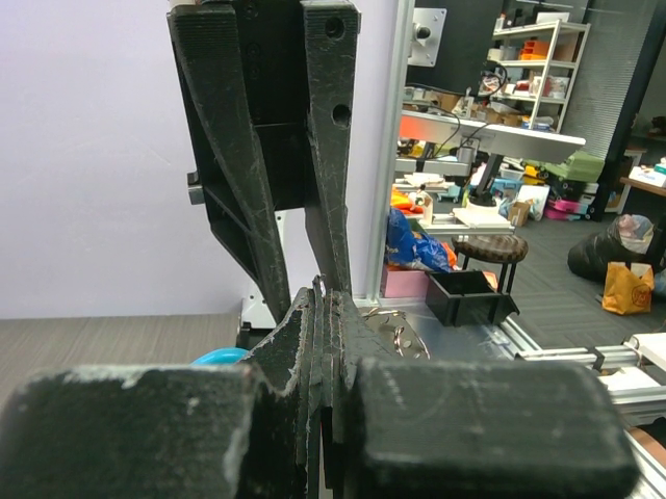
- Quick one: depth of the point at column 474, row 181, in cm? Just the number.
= 142.3
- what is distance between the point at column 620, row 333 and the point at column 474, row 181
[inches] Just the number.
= 66.5
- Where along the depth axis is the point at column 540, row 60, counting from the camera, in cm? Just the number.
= 450.1
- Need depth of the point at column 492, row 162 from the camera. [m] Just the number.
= 1.359
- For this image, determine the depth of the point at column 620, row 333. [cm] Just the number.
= 237.2
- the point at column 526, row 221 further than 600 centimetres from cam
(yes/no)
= No.
